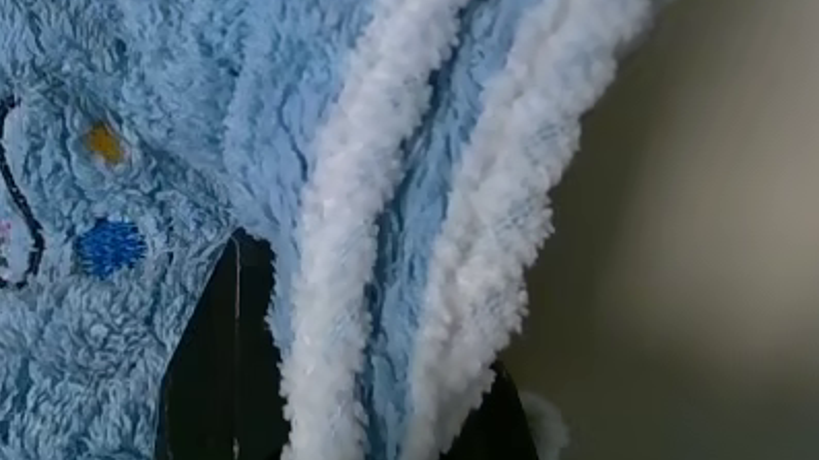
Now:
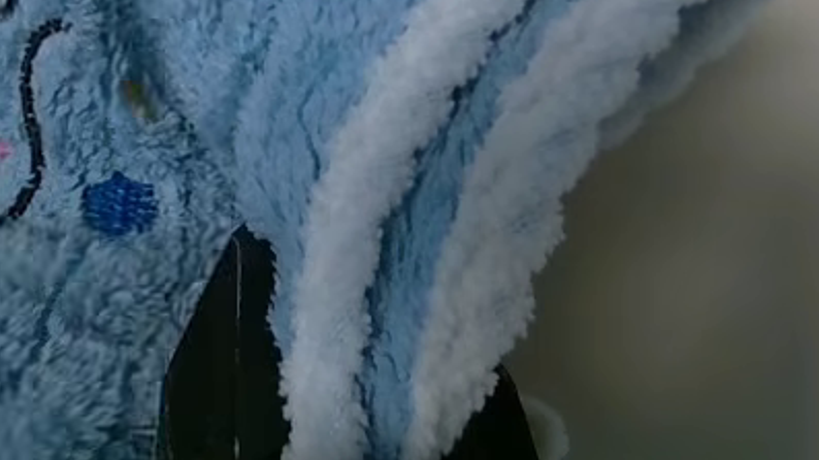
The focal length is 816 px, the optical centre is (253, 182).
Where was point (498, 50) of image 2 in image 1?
moved
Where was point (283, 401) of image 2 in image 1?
moved
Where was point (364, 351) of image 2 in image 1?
moved
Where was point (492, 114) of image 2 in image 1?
moved
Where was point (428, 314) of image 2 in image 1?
moved
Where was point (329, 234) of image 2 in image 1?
moved
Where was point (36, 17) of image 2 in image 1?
moved
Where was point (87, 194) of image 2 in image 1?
moved
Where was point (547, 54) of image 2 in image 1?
moved
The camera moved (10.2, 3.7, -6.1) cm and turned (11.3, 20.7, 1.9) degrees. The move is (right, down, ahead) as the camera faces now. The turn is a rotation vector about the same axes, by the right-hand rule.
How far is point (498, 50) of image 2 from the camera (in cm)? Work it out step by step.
In image 1: it moved, so can't triangulate
Estimated depth ≈ 8.6 cm
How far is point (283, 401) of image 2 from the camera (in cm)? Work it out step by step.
In image 1: it moved, so can't triangulate
Estimated depth ≈ 8.9 cm
